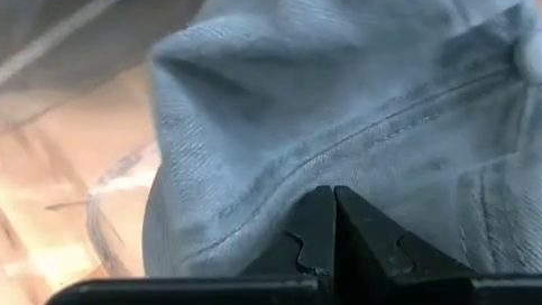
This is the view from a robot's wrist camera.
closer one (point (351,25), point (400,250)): point (400,250)
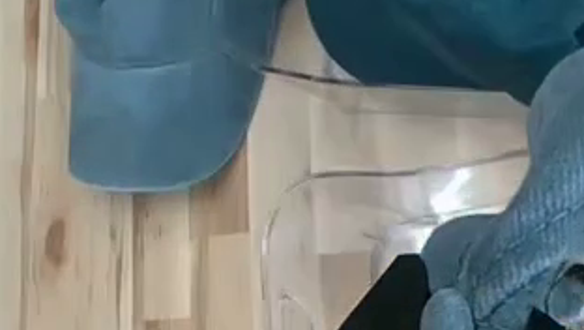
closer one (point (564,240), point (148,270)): point (564,240)
